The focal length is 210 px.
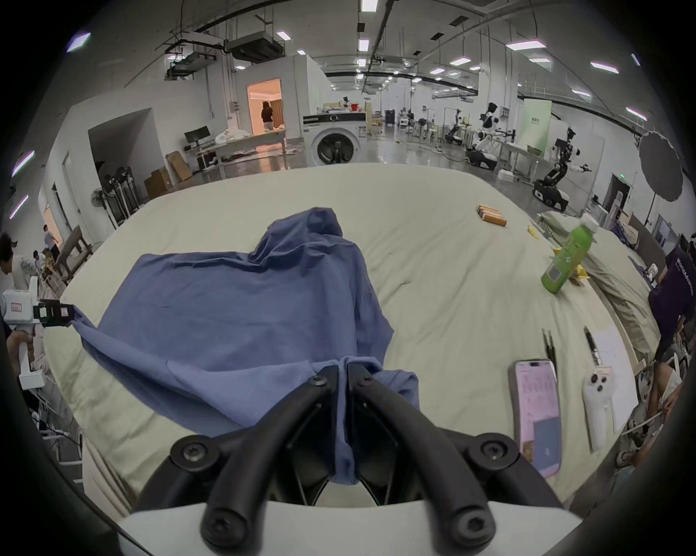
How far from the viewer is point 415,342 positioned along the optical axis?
0.783 feet

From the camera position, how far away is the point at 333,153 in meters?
1.83

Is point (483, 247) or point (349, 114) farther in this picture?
point (349, 114)

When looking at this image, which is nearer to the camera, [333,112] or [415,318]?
[415,318]

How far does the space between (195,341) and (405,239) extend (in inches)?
16.14

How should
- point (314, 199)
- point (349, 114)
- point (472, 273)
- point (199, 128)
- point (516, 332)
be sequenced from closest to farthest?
point (516, 332), point (472, 273), point (314, 199), point (349, 114), point (199, 128)

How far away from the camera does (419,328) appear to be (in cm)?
25.2

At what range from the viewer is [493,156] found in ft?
10.37

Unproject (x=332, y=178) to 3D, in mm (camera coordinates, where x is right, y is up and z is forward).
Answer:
(-57, 373, 706)

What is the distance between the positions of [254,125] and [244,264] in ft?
24.51

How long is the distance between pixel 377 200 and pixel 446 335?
1.367 feet

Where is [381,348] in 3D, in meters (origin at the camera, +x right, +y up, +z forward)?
(0.039, -0.083, 0.233)

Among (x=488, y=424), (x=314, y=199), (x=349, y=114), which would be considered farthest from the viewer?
(x=349, y=114)

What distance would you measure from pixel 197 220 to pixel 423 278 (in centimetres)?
67.5

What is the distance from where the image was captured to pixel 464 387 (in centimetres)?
19.0

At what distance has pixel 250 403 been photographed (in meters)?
0.12

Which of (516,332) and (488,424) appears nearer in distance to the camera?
(488,424)

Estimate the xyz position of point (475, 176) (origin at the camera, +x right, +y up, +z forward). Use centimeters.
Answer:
(62.6, 50.2, 81.0)

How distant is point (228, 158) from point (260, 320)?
6.66m

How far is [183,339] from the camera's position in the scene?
242 mm

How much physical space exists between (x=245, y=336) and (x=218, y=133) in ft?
23.43

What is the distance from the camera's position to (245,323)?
26.4cm

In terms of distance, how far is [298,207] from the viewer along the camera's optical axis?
52.2 centimetres
